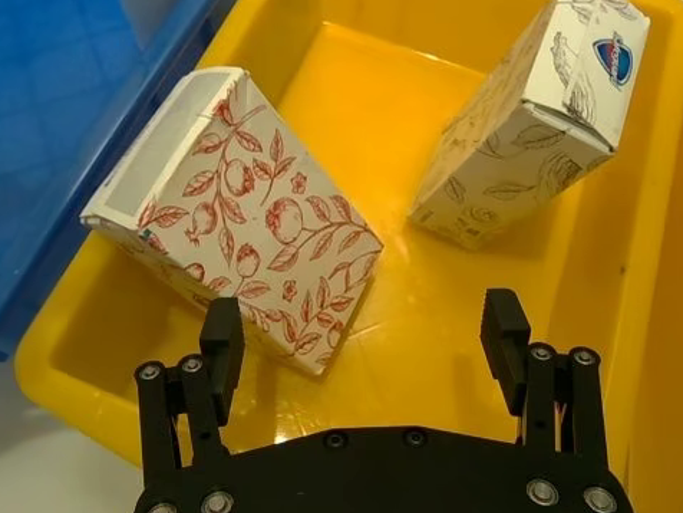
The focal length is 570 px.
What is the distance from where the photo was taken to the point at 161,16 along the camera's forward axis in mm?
257

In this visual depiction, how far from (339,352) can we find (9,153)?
192 millimetres

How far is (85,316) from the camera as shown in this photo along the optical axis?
7.10 inches

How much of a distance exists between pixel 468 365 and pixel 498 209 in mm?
71

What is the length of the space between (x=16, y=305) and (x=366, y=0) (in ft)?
0.728

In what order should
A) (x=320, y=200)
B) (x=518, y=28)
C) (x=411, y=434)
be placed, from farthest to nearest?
(x=518, y=28) → (x=320, y=200) → (x=411, y=434)

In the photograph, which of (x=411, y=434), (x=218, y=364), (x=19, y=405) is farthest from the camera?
(x=19, y=405)

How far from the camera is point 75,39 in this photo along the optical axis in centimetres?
30.9

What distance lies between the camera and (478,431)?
236mm

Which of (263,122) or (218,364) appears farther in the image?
(263,122)

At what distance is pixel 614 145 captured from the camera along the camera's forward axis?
0.171 m

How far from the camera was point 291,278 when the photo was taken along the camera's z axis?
0.200m

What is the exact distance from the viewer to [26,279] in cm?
18.0

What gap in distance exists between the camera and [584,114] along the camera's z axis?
0.169 m

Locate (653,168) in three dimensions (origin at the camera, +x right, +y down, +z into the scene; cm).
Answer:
(11.6, -3.3, 20.7)

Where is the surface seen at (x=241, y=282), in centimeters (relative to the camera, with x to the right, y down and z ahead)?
(-3.2, 0.8, 18.2)

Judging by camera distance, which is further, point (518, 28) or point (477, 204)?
point (518, 28)

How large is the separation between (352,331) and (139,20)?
17.5cm

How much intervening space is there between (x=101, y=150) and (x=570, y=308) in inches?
7.68

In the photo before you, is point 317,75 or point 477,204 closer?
point 477,204

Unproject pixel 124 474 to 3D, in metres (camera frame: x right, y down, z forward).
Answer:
(-0.087, 0.087, 0.225)

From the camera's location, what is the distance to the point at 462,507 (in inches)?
4.13

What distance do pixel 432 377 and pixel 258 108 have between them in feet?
0.443
